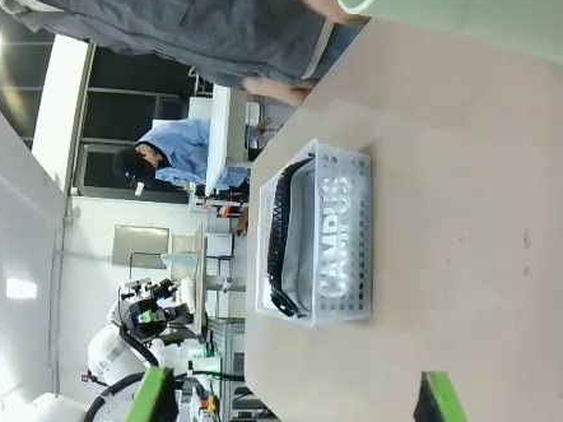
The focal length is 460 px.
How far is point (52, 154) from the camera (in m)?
4.73
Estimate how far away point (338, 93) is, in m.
0.65
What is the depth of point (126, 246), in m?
5.63
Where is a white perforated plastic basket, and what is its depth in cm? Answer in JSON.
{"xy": [342, 256], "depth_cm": 51.7}
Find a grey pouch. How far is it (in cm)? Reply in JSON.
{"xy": [291, 246], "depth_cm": 54.7}
